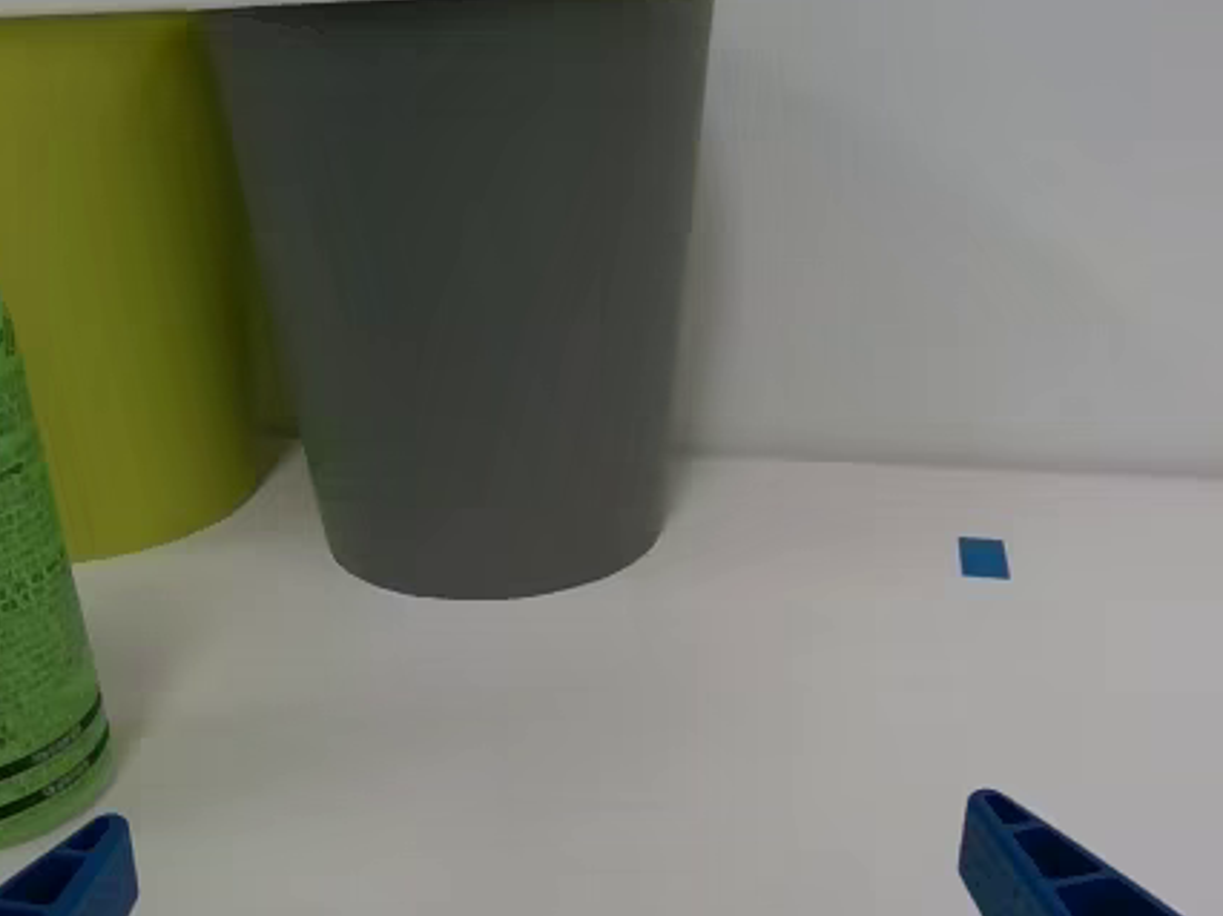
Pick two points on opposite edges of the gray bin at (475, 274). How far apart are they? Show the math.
Physical size ≈ 15.9 cm
Edges: (274, 305), (678, 288)
Size in pixels = sqrt((678 - 274)^2 + (305 - 288)^2) = 404 px
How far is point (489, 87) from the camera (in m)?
0.363
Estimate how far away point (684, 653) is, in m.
0.424
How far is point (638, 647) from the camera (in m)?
0.429
